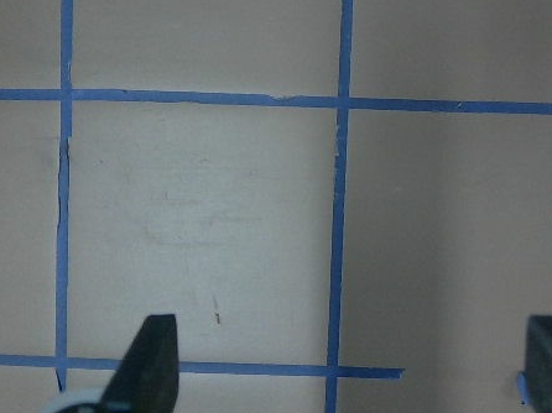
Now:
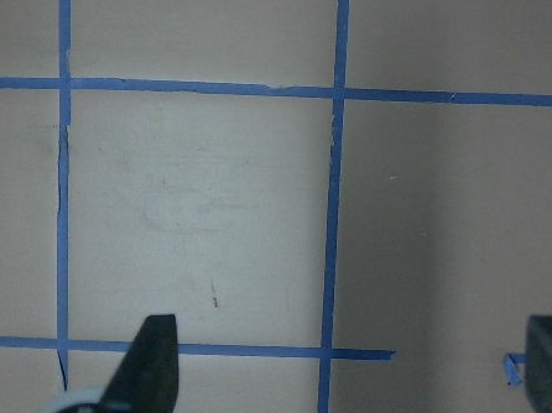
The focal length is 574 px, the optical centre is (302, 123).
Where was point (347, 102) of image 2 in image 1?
[351, 111]
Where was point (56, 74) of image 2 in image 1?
[57, 86]
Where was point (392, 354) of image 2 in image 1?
[401, 372]
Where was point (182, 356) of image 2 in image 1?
[183, 372]
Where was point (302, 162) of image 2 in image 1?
[306, 173]
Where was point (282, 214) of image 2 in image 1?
[286, 227]
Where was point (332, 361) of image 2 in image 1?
[338, 380]
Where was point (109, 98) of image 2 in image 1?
[111, 109]
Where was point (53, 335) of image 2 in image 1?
[52, 353]
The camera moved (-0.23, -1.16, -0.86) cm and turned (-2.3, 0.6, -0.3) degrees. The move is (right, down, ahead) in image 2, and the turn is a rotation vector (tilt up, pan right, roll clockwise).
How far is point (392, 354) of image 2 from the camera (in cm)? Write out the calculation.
Match in image 1: (401, 372)
Lens distortion: small
Corrected for the turn = (401, 372) rotated by (2.3, -0.6, 0.3) degrees = (392, 345)
Shift in y = 345 - 354 = -9 px, too small to triangulate
Depth by eye ≈ 53.3 cm
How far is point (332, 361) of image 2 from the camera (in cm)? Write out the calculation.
Match in image 1: (338, 380)
Lens distortion: small
Corrected for the turn = (338, 380) rotated by (2.3, -0.6, 0.3) degrees = (330, 353)
Shift in y = 353 - 361 = -8 px, too small to triangulate
Depth by eye ≈ 53.2 cm
